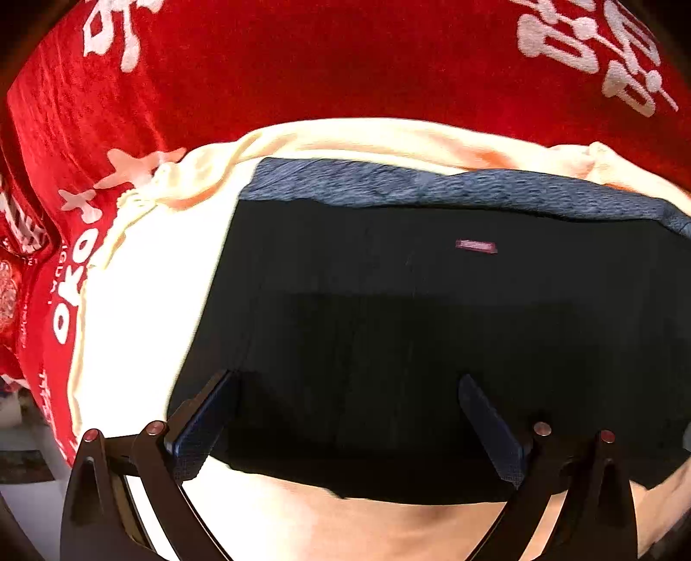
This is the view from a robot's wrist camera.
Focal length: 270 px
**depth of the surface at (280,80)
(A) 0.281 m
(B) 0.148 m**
(B) 0.148 m

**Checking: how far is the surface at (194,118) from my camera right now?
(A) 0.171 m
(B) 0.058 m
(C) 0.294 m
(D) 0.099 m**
(A) 0.171 m

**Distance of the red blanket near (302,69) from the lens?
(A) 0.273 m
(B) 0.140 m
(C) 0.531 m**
(B) 0.140 m

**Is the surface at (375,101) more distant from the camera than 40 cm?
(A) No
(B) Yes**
(A) No

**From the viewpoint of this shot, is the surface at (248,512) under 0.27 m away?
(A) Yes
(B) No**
(A) Yes

